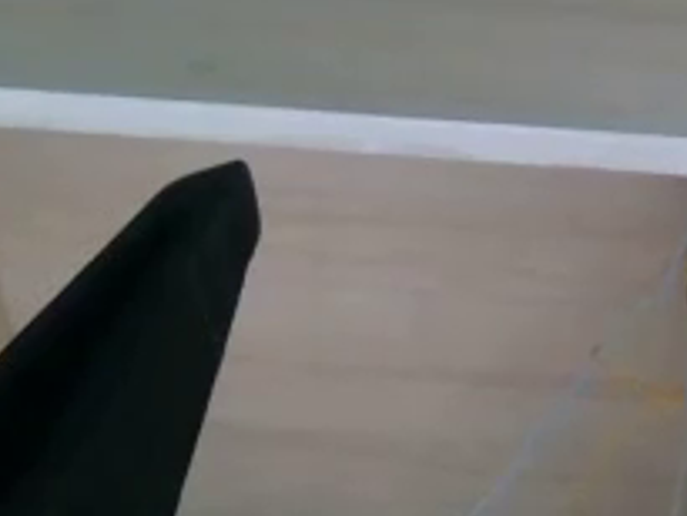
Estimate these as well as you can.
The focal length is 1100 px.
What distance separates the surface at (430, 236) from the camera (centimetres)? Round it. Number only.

109

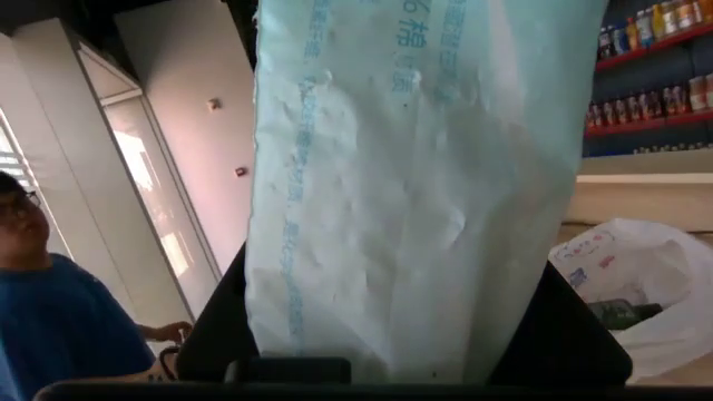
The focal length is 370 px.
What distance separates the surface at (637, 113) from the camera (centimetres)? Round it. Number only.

224

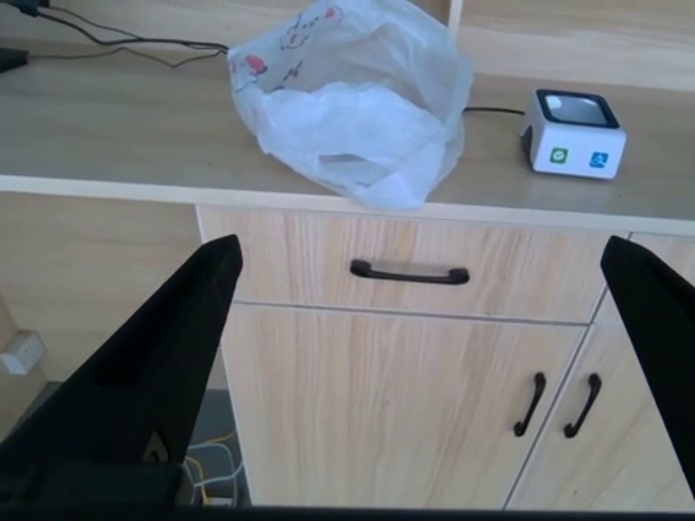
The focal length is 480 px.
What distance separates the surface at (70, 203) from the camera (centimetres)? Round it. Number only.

109

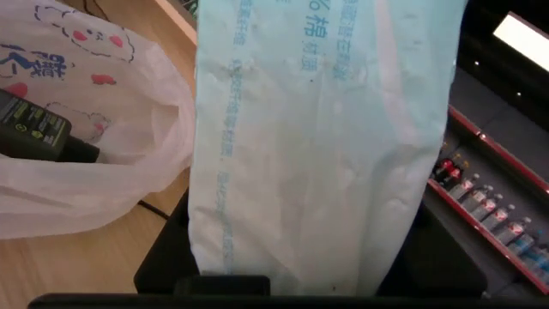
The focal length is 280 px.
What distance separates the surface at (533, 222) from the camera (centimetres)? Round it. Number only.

171

